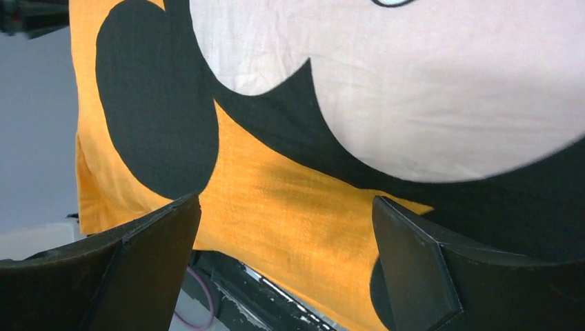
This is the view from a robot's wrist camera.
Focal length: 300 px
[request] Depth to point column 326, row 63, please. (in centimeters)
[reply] 13.1cm or so.
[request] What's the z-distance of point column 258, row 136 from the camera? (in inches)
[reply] It's roughly 6.4in from the lens.
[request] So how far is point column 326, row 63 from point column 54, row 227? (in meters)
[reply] Roughly 0.473m in a straight line.
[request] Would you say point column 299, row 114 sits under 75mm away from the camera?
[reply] no
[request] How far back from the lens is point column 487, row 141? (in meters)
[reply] It's roughly 0.104m from the lens.
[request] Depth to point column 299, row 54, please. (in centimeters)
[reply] The camera is 13.6cm from point column 299, row 54.
